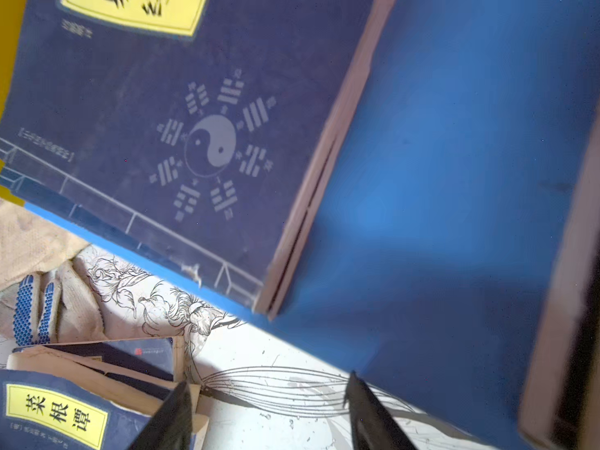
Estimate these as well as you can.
Could you check whether the gripper is right or left of the blue book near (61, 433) in this image? right
is the yellow label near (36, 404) farther than 20cm from the gripper fingertips, measured straight-line? True or false? true
Advancing 3.9cm: do the gripper fingertips pass the blue book? True or false? false
